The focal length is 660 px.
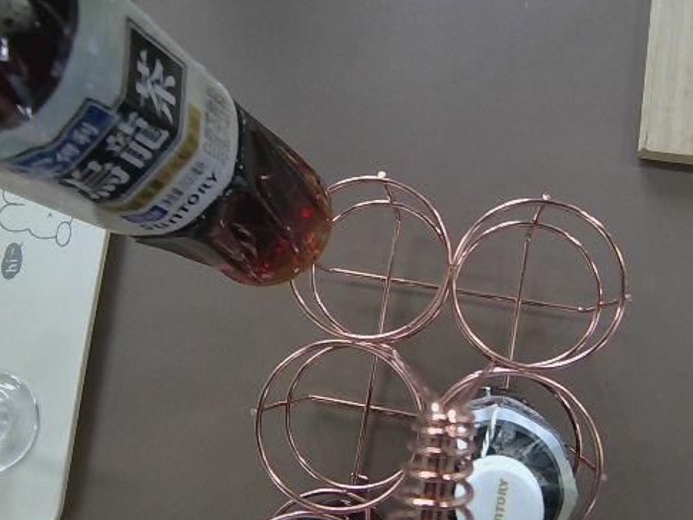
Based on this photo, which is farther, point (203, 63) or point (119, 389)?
point (203, 63)

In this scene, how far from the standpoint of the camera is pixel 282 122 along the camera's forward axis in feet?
1.66

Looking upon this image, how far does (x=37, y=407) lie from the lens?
1.601ft

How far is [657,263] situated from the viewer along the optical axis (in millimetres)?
442

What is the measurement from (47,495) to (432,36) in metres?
0.43

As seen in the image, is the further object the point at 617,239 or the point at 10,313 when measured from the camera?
the point at 10,313

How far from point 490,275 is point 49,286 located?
1.072 feet

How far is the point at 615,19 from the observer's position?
48.1cm

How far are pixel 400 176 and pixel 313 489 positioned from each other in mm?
227

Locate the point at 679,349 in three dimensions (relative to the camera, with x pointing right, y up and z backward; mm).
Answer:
(219, -59, -429)

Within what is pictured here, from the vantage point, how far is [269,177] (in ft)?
0.83

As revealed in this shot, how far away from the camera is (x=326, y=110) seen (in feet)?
1.65

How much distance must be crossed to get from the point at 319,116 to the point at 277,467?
25.6 cm

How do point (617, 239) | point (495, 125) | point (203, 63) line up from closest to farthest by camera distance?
1. point (617, 239)
2. point (495, 125)
3. point (203, 63)

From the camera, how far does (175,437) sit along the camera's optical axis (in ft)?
1.54

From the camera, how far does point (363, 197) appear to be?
48.4cm

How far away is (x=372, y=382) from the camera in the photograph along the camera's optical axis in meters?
0.45

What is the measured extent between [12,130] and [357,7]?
15.73 inches

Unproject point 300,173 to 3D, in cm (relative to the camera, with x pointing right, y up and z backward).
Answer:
(-1.9, 3.6, -27.8)

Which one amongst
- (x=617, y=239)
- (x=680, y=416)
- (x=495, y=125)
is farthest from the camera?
(x=495, y=125)

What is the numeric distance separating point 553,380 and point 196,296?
258 mm

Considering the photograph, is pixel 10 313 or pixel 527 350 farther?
pixel 10 313

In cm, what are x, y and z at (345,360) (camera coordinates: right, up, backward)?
(-0.1, -7.0, -46.2)
